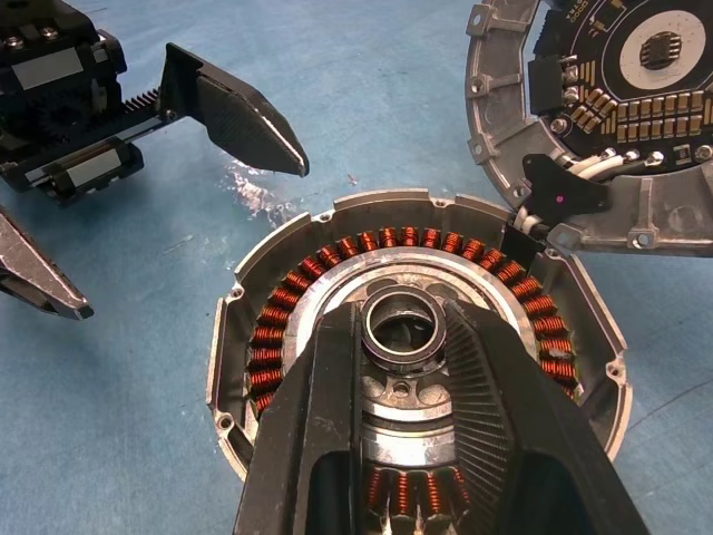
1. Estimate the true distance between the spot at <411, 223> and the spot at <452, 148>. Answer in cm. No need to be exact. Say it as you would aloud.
eight centimetres
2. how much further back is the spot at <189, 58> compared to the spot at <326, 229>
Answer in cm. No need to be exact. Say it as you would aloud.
two centimetres
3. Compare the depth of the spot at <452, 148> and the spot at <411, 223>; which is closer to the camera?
the spot at <411, 223>
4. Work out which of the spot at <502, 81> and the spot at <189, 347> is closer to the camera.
the spot at <502, 81>
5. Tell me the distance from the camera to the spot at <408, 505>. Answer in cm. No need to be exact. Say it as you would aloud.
eight centimetres
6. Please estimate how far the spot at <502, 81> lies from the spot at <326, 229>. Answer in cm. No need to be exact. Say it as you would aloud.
six centimetres
